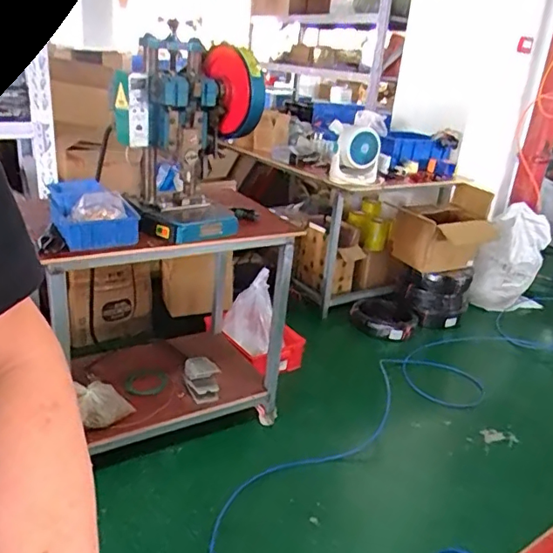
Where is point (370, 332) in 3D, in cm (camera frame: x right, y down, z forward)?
(45.8, 27.5, 264.3)

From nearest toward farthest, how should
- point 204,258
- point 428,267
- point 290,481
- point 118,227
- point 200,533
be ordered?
1. point 118,227
2. point 200,533
3. point 290,481
4. point 204,258
5. point 428,267

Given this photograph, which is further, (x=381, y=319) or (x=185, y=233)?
(x=381, y=319)

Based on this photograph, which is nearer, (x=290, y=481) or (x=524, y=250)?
(x=290, y=481)

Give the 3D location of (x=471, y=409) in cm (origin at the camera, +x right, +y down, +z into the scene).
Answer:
(78.9, 53.8, 218.9)

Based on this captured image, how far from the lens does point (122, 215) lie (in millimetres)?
1461

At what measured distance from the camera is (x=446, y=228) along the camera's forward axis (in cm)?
250.3

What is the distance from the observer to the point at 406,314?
269.9 centimetres

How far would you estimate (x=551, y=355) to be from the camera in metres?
2.614

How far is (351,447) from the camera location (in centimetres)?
201.9

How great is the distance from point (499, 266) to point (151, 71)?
2.030m

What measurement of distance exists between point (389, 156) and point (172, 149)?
4.341 ft

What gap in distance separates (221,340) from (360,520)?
87.8cm

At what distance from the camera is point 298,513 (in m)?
1.666

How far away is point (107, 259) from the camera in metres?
1.514

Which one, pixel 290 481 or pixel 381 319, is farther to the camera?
pixel 381 319

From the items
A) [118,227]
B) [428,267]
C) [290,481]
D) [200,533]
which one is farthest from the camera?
[428,267]

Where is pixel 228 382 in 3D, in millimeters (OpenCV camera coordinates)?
(-174, 380, 1940)

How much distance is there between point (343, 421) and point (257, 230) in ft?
2.852

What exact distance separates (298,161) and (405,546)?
1710 mm

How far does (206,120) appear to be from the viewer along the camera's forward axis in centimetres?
151.8

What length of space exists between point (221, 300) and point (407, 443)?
0.948 metres

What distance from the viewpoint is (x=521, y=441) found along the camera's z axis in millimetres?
2046
